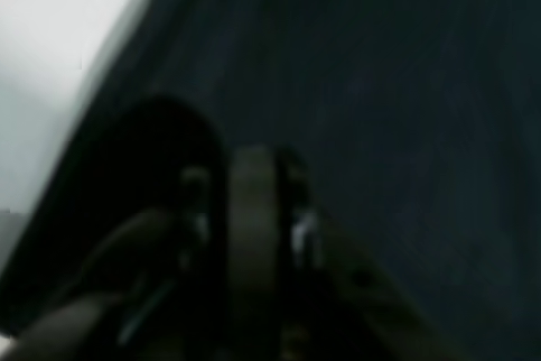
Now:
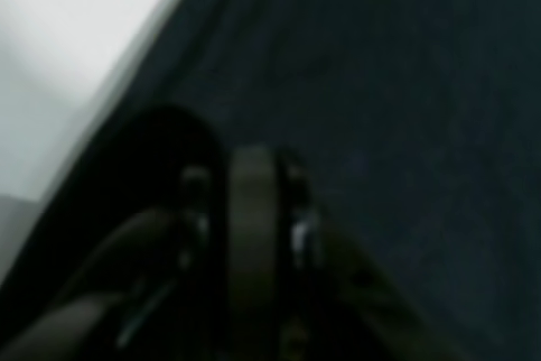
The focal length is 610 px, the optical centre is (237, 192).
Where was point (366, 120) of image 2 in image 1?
[365, 40]
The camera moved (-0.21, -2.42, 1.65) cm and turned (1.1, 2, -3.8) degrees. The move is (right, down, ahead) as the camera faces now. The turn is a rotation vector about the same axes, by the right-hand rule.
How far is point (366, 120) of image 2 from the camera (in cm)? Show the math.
In image 1: (365, 40)
Lens distortion: small
With the camera's turn undone = (365, 40) rotated by (-1.1, -2, 3.8) degrees = (352, 61)
Parallax in y = 61 - 120 = -59 px
Pixels from centre = 61 - 192 = -131 px
Depth = (focal length * move down - pixels from centre * move ahead) / parallax = (610 * (-2.42) - (-131) * 1.65) / (-59) = (-1476.2 - (-216.15)) / (-59) = -1260.05 / (-59) = 21.4 cm
